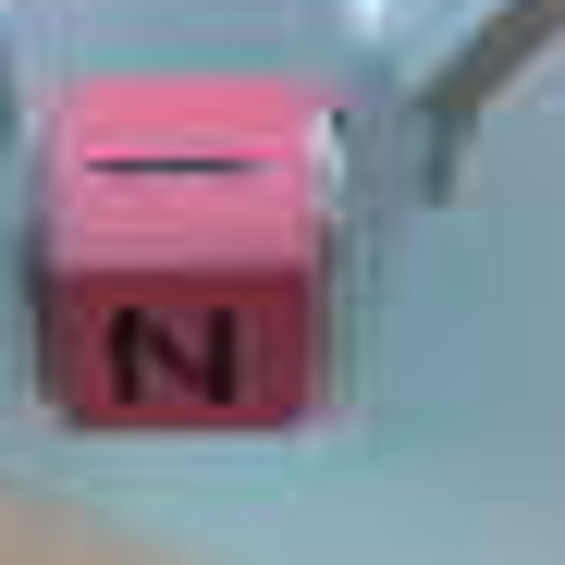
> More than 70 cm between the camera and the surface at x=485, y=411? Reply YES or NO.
NO.
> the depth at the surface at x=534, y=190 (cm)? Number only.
33.4
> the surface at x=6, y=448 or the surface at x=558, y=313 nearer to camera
surface at x=558, y=313
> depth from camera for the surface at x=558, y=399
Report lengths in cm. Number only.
35.0
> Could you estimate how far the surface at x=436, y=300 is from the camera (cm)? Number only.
35.0
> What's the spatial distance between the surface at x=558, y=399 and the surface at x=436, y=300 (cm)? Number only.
4.2
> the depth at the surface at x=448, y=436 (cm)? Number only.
36.1
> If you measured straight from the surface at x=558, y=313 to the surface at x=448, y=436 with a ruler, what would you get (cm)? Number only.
4.7
